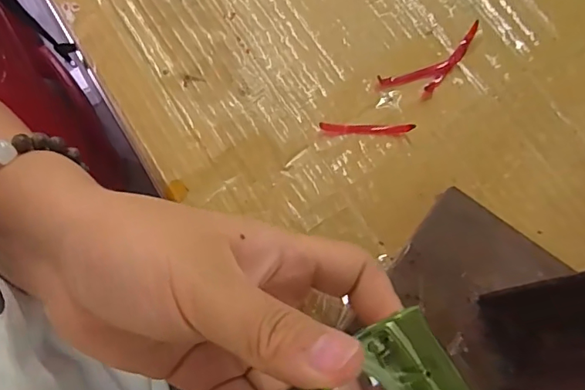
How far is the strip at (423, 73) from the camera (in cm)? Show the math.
Edges: (377, 85), (479, 24)
Real size ≈ 6.0 cm
Apparent size = √((479 - 377)² + (85 - 24)²) = 119 px
Focal length ≈ 500 px
Distance from the camera = focal length · real size / apparent size = 500 · 6.0 / 119 = 25.2 cm
